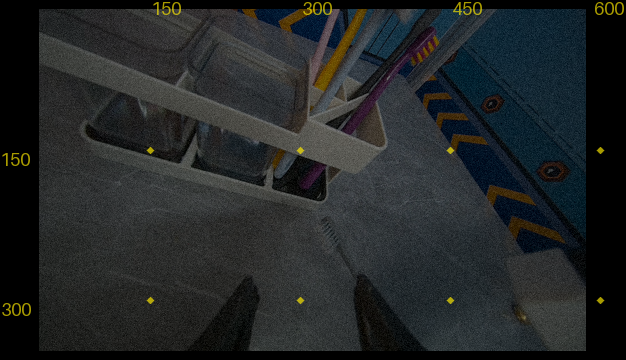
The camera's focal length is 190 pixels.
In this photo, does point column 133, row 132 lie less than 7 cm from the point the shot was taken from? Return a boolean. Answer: False
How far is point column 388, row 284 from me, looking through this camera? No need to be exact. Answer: 23 cm
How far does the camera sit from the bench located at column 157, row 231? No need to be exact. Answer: 16 cm
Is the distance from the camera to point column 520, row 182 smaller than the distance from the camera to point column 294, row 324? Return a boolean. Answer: False
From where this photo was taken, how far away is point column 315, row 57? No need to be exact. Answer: 16 cm
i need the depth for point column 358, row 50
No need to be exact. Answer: 15 cm
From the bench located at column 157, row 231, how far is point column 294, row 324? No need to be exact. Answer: 14 cm
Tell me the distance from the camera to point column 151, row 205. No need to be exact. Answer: 16 cm
